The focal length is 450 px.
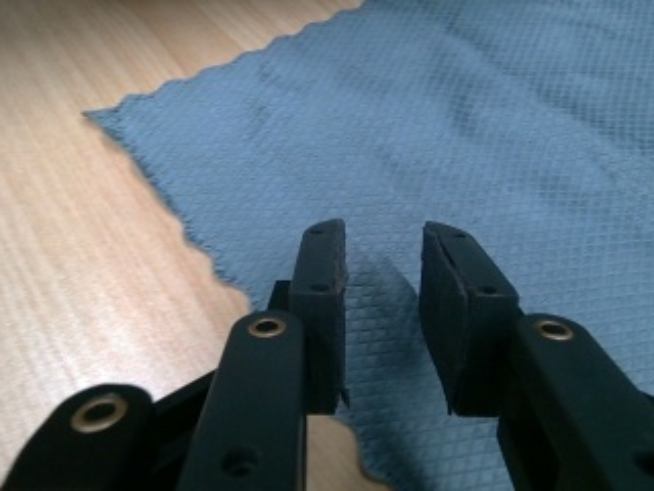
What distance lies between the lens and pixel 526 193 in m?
0.13

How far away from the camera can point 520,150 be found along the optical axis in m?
0.14

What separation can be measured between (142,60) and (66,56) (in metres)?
0.03

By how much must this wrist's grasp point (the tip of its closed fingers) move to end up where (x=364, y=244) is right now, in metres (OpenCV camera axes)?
(-0.004, -0.007, 0.008)

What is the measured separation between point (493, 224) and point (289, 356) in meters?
0.08

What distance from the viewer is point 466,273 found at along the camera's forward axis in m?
0.07

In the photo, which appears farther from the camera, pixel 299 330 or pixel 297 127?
pixel 297 127

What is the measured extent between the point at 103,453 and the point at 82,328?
0.07 m

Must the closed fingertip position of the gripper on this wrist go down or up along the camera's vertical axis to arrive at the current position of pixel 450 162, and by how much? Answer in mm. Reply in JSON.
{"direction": "up", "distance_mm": 32}

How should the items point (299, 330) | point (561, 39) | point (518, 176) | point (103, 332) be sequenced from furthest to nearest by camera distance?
point (561, 39)
point (518, 176)
point (103, 332)
point (299, 330)

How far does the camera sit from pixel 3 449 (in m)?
0.10

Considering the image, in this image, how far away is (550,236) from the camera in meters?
0.12

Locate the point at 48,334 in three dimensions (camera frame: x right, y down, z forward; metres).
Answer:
(-0.067, 0.021, 0.109)

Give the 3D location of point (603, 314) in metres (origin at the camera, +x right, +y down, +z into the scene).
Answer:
(0.071, 0.018, 0.111)

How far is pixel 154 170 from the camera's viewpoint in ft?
0.43

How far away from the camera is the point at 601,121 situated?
14.2 cm

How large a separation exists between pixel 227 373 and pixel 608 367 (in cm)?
5.1

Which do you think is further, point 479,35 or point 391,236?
point 479,35

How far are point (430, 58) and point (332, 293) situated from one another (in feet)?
0.39

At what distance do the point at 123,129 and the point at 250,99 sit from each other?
0.131ft

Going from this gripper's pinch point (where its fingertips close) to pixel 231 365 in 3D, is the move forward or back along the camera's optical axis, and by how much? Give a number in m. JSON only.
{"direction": "back", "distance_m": 0.051}

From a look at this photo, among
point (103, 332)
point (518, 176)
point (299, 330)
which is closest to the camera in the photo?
point (299, 330)

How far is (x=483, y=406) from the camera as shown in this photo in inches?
2.88

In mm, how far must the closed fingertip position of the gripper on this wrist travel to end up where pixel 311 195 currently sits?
32

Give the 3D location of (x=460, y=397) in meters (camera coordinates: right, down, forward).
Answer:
(0.022, 0.025, 0.073)

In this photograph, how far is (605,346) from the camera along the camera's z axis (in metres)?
0.11
